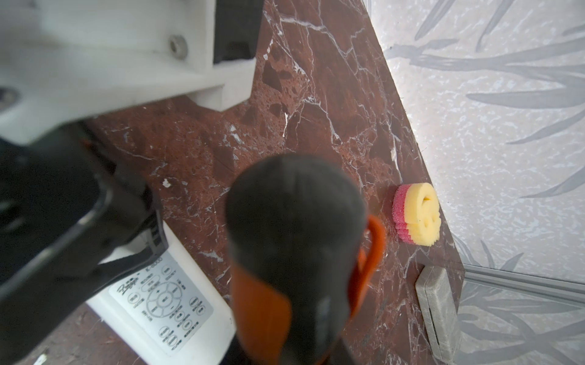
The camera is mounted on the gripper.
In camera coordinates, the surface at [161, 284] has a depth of 13.9 centimetres.
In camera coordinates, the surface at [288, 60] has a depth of 24.1 centimetres.
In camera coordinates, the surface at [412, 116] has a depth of 45.2 centimetres.
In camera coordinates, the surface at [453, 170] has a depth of 47.1 centimetres.
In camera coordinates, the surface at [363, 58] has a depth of 33.8 centimetres.
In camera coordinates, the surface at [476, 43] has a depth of 33.5 centimetres.
